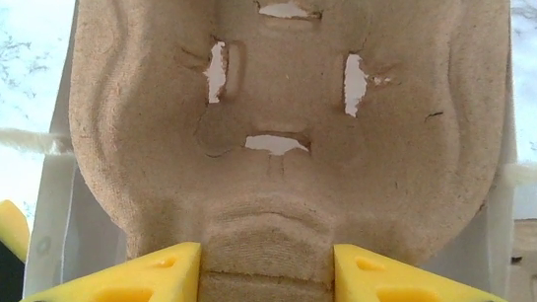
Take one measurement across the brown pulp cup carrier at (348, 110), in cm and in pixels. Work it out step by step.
True size ≈ 9.9 cm
Endpoints: (69, 110), (503, 110)
Size in pixels = 503 - 69 = 434 px
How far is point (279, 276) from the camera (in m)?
0.09
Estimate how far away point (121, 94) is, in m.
0.09
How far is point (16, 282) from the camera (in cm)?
17.4
